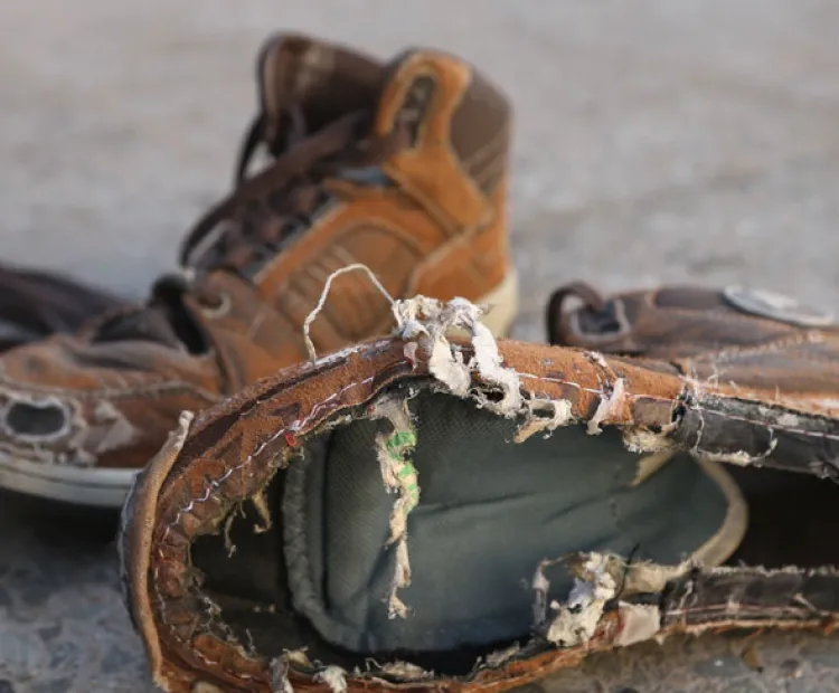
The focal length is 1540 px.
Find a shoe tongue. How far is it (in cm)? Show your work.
Location: (314, 79)
Opposite edges: (257, 75), (379, 85)
Size in pixels = √((379 − 257)² + (85 − 75)²) = 122 px
Physical size ≈ 5.6 cm
Depth = focal length × physical size / size in pixels = 1540 × 5.6 / 122 = 70.7 cm
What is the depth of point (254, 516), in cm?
53.7
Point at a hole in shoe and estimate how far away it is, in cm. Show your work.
Location: (448, 534)
Opposite edges: (206, 579), (734, 485)
Size in pixels = √((734 − 206)² + (579 − 485)²) = 536 px
Physical size ≈ 18.8 cm
Depth = focal length × physical size / size in pixels = 1540 × 18.8 / 536 = 54.0 cm
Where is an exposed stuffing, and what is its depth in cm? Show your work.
Location: (399, 485)
Opposite edges: (395, 398), (402, 617)
Size in pixels = √((402 − 395)² + (617 − 398)²) = 219 px
Physical size ≈ 6.8 cm
Depth = focal length × physical size / size in pixels = 1540 × 6.8 / 219 = 47.8 cm
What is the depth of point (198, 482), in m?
0.476
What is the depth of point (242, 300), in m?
0.661
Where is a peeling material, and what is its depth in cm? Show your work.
Location: (596, 597)
Opposite edges: (534, 611), (688, 569)
Size in pixels = √((688 − 534)² + (611 − 569)²) = 160 px
Physical size ≈ 5.4 cm
Depth = focal length × physical size / size in pixels = 1540 × 5.4 / 160 = 52.0 cm
